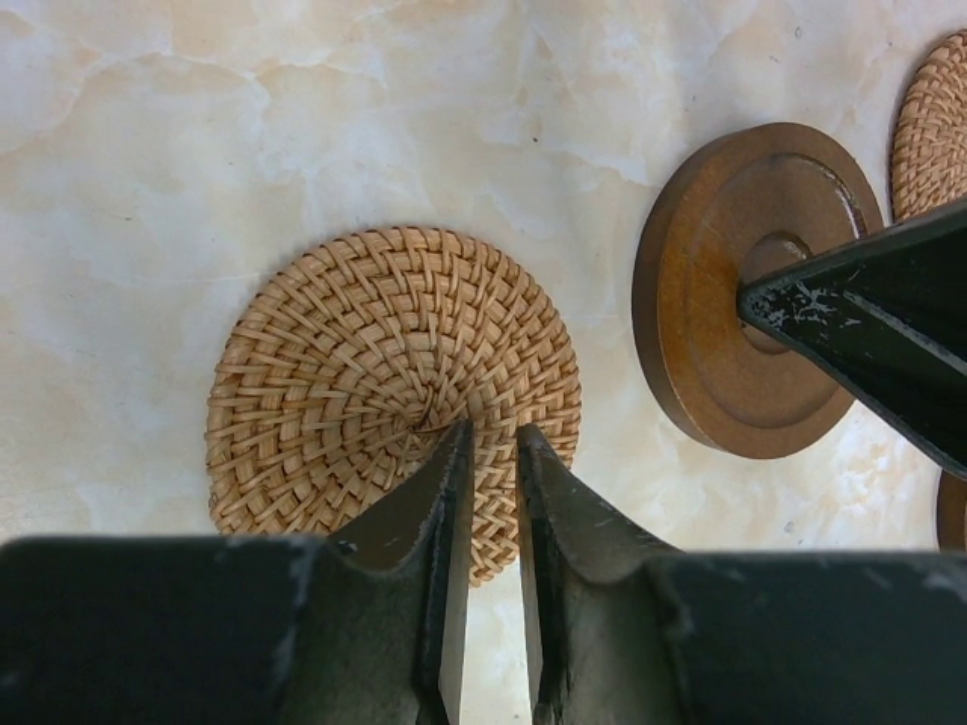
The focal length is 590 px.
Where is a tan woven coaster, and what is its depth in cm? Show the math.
Position in the image: (398, 333)
Endpoints: (222, 358), (577, 431)
Apparent size = √((577 − 222)² + (431 − 358)²) = 362 px
Physical size ≈ 9.4 cm
Distance = focal length × physical size ÷ apparent size = 590 × 9.4 ÷ 362 = 15.3 cm
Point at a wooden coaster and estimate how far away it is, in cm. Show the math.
Position in the image: (774, 195)
Endpoints: (723, 449), (780, 124)
Apparent size = √((780 − 723)² + (449 − 124)²) = 330 px
Physical size ≈ 10.4 cm
Distance = focal length × physical size ÷ apparent size = 590 × 10.4 ÷ 330 = 18.6 cm
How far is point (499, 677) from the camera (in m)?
0.174
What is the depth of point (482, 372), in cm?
15.3
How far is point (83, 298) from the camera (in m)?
0.120
